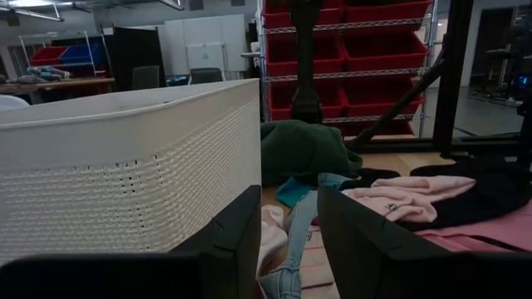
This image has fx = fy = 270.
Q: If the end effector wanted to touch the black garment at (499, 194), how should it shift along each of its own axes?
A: Right: 7.4 inches / down: 2.2 inches / forward: 4.1 inches.
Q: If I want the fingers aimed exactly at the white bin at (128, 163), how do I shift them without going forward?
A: Left: 3.2 inches / up: 0.1 inches.
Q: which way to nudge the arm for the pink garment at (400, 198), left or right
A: Right.
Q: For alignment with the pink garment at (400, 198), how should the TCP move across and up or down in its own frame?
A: Right: 4.1 inches / down: 2.4 inches.
